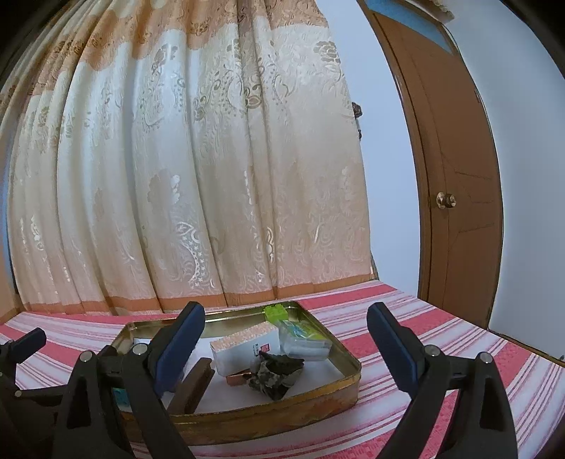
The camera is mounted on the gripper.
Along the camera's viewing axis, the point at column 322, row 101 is 39.9 cm out.
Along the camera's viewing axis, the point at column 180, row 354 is 7.5 cm out.
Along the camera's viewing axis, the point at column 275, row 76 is 35.5 cm out.
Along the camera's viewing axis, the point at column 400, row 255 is 62.2 cm out.
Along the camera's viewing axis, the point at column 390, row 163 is 57.5 cm out.
